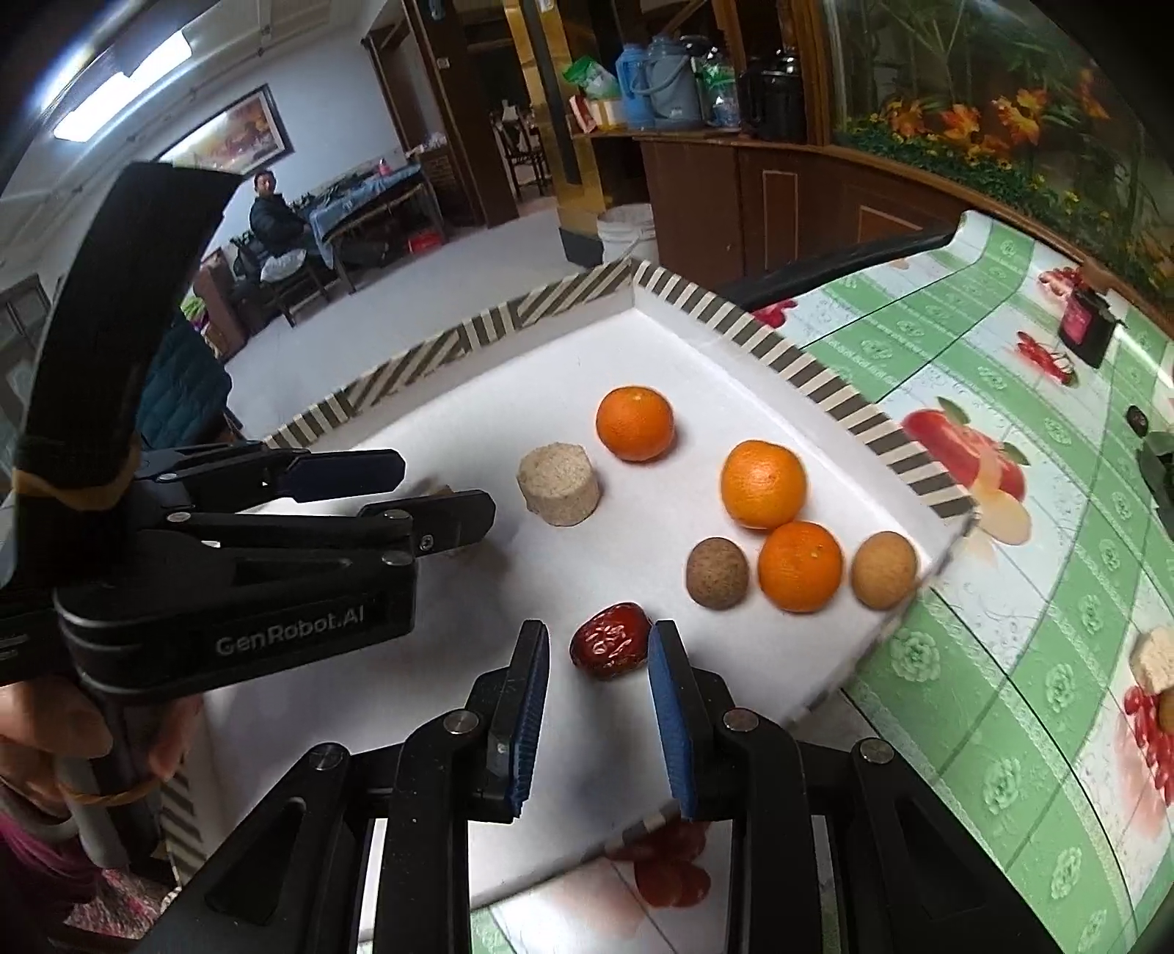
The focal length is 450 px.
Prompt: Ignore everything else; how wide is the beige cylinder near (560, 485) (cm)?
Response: I'd put it at 3 centimeters.

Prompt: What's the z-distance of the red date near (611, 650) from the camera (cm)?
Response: Roughly 13 centimeters.

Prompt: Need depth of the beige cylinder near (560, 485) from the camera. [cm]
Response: The depth is 17 centimeters.

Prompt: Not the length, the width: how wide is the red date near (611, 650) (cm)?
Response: Close to 3 centimeters.

